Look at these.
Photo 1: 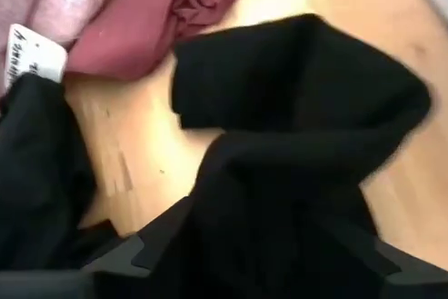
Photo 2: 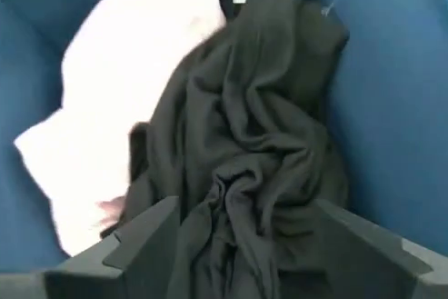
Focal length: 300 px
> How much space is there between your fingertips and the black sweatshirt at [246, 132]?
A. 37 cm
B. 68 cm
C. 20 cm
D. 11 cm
D
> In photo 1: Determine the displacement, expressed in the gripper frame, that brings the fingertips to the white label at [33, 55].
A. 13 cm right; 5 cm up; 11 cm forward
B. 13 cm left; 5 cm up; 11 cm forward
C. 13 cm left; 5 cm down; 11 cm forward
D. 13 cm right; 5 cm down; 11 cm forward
B
